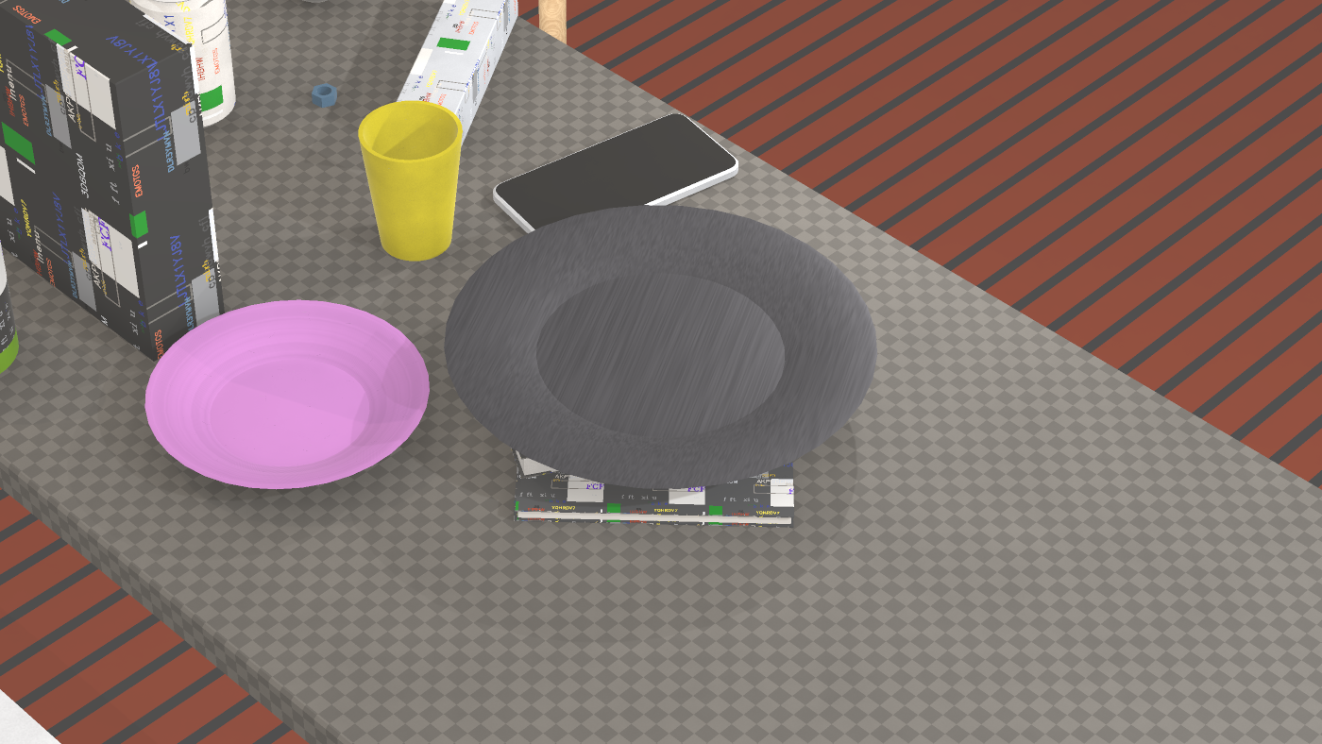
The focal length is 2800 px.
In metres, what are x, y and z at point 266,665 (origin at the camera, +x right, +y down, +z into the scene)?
(-0.223, 0.166, 1.584)

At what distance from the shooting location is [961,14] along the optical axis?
3.240 metres

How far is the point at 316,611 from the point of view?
5.303 feet

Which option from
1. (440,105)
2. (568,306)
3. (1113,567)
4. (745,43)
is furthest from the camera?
(745,43)

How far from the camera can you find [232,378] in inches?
69.28

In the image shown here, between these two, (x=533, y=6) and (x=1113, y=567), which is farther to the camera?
(x=533, y=6)

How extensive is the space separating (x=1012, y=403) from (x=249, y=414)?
47.6cm

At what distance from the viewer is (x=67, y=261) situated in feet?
5.892

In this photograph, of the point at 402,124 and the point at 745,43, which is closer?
the point at 402,124

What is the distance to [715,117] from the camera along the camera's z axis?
3.083 meters

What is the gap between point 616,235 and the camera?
5.966ft

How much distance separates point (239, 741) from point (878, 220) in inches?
36.93

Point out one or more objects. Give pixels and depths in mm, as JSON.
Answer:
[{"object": "box", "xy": [461, 56], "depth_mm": 1967}, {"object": "plate", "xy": [287, 394], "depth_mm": 1749}]

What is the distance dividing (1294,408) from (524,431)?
4.182 ft

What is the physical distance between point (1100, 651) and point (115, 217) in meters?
0.648

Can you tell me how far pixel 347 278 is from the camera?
1841 millimetres

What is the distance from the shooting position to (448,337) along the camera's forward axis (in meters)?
1.735

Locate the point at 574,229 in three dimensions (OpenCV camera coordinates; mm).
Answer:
(-56, -92, 1819)
